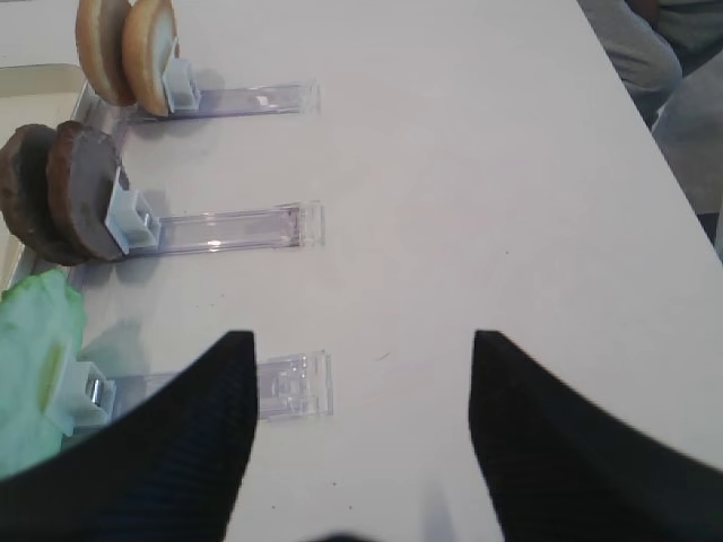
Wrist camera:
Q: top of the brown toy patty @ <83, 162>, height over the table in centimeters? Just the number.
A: 9.5
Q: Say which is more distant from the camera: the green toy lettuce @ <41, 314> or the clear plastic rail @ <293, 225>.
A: clear plastic rail
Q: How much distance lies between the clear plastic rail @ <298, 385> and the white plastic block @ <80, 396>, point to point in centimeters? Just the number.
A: 11.7
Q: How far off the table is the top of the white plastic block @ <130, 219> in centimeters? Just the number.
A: 4.3
